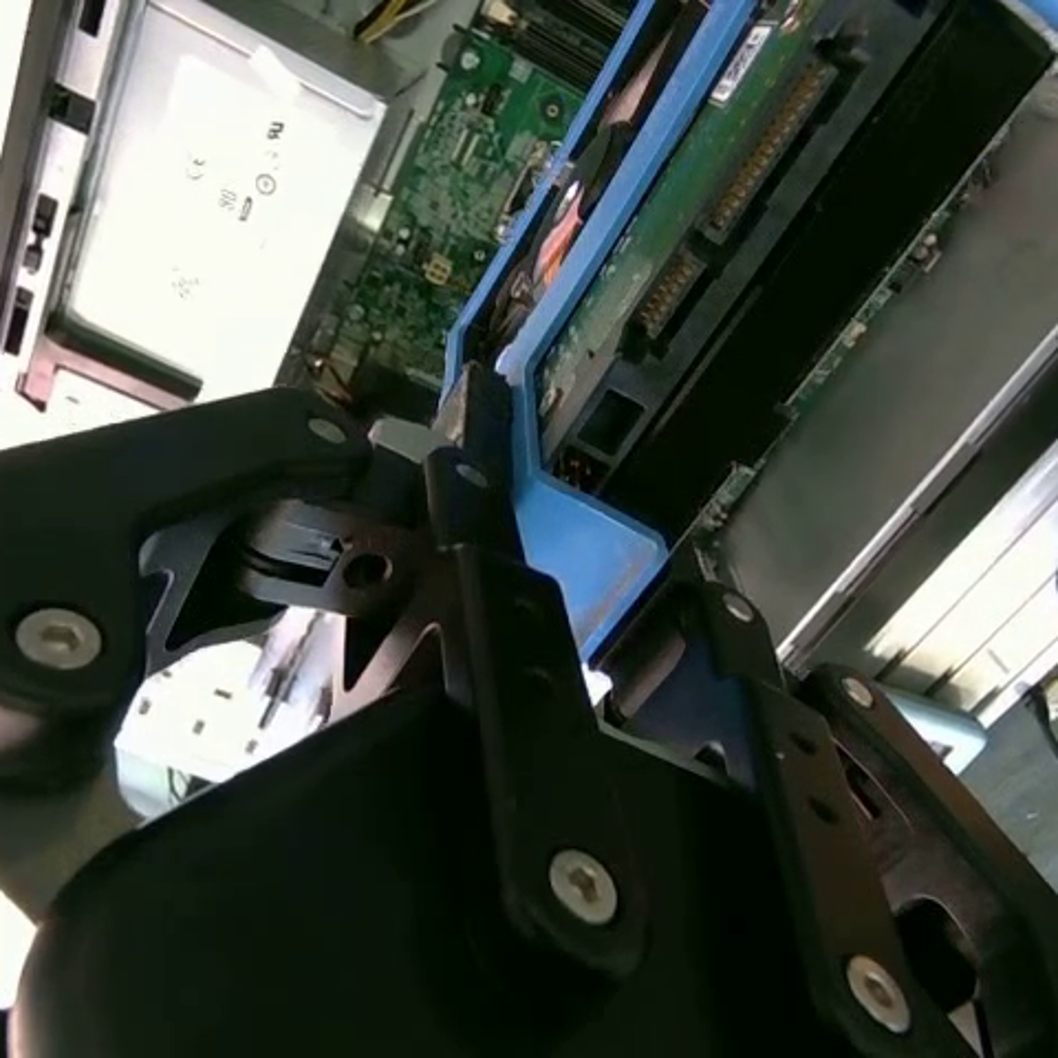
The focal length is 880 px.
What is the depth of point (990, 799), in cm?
182.9
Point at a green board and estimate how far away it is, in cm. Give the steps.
Location: (501, 115)
Edges: (377, 358), (525, 62)
Apparent size = √((525 − 377)² + (358 − 62)²) = 331 px
Physical size ≈ 15.8 cm
Distance = focal length × physical size ÷ apparent size = 880 × 15.8 ÷ 331 = 42.0 cm
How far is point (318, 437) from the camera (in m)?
0.105
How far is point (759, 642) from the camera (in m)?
0.120
